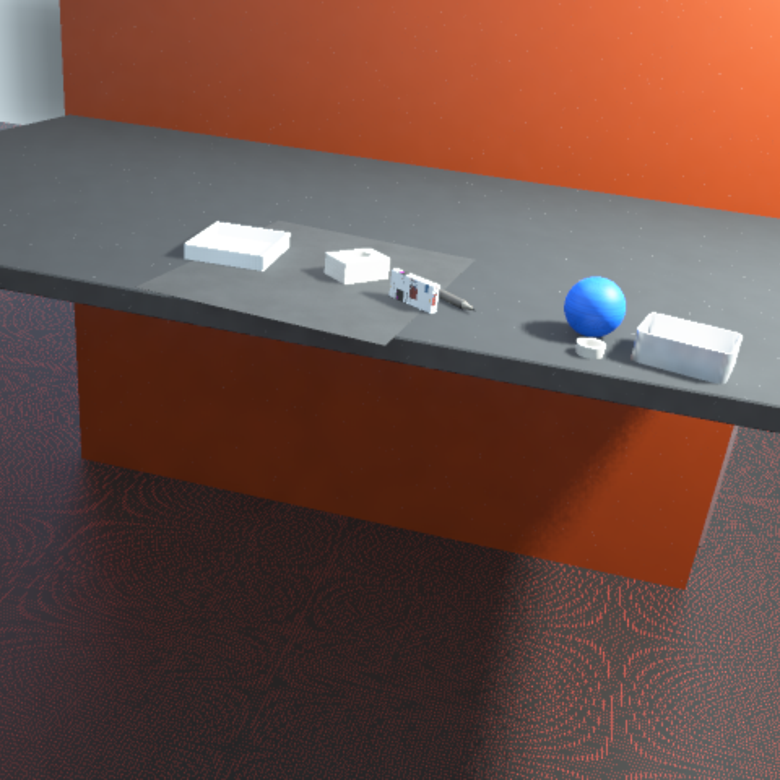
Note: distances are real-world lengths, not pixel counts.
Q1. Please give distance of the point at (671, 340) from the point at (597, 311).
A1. 3.4 in

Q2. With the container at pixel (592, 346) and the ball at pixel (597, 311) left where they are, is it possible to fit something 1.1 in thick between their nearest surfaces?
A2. no

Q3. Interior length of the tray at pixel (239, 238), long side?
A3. 4.3 in

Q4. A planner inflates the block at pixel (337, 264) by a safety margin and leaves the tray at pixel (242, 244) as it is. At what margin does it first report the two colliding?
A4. 2.8 in

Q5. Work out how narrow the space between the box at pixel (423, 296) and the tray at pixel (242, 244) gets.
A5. 6.4 in

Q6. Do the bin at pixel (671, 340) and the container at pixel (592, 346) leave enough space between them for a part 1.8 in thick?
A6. no

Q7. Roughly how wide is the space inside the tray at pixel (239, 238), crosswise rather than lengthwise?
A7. 3.8 in

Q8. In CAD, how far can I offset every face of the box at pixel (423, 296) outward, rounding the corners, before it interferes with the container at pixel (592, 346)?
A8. 6.5 in

